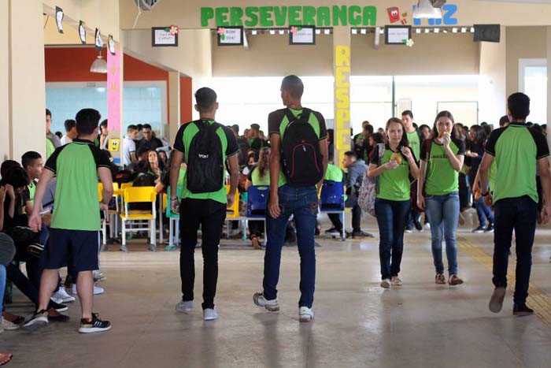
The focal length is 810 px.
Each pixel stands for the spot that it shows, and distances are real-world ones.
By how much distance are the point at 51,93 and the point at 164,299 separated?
13.5 m

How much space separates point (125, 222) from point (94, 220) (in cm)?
556

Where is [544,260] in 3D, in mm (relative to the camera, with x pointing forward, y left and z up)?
(8648, -2883, -819)

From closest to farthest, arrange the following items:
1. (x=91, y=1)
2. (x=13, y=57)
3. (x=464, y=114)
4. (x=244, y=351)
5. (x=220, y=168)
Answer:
(x=244, y=351) → (x=220, y=168) → (x=13, y=57) → (x=91, y=1) → (x=464, y=114)

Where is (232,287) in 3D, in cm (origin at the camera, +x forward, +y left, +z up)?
(712, 38, -91)

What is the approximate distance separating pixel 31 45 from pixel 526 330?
610cm

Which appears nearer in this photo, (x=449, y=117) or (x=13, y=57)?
(x=449, y=117)

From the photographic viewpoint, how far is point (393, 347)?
4895 millimetres

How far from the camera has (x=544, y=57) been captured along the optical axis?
1869 centimetres

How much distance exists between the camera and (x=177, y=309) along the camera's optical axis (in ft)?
19.7

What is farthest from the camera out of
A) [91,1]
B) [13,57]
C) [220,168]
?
[91,1]

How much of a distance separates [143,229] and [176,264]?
1.53 metres

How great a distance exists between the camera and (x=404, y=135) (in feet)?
22.7

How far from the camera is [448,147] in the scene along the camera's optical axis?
6859mm

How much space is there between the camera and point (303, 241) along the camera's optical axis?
5625 mm

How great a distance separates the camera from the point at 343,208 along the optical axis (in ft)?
34.0

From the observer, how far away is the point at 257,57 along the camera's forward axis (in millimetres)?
22391

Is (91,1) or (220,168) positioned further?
(91,1)

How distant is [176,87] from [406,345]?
1403 centimetres

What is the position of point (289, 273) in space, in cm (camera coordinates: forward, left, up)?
(780, -13, -87)

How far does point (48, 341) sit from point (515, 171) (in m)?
3.36

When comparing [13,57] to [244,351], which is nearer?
[244,351]

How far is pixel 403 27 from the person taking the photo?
13133 mm
